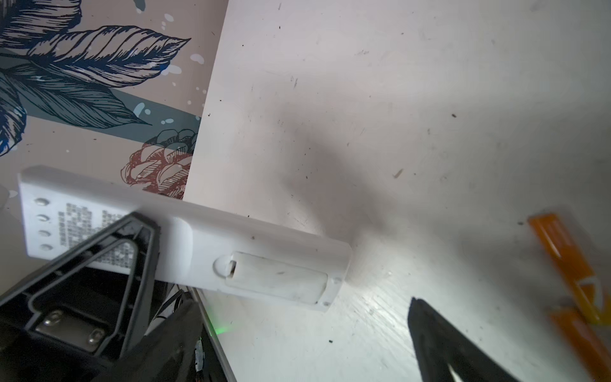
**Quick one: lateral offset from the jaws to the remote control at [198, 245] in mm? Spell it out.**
fifty-eight millimetres to the left

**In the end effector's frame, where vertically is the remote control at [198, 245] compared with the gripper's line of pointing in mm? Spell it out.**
seven millimetres up

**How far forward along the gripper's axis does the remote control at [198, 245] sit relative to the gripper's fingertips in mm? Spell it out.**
thirty-two millimetres

